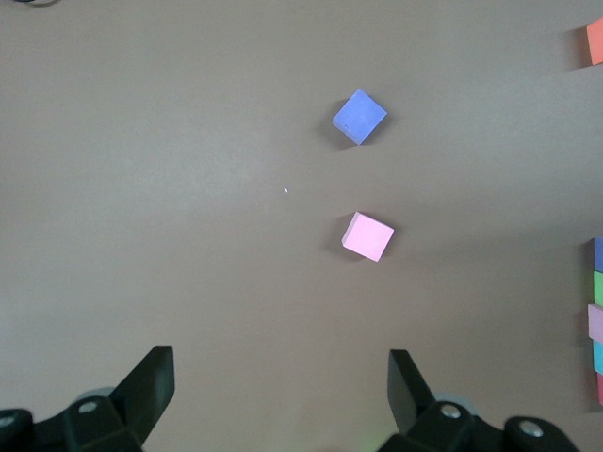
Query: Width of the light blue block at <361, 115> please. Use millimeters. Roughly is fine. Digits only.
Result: 60
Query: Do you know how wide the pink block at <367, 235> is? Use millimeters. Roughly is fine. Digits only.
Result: 69
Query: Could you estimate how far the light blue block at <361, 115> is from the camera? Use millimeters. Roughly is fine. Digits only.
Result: 567
